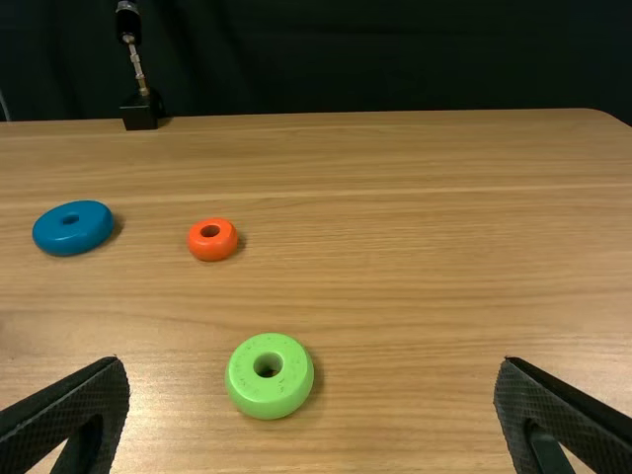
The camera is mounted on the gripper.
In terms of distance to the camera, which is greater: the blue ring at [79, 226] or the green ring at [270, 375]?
blue ring

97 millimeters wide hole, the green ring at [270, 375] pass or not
Yes

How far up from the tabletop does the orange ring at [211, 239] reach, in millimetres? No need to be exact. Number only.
21

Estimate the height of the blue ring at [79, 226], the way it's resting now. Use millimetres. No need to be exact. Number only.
20

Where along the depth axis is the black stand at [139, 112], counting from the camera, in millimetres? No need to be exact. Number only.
542

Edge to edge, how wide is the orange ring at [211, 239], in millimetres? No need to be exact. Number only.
41

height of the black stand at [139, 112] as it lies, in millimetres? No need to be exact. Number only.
33

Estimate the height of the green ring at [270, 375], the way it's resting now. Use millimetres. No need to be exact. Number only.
21

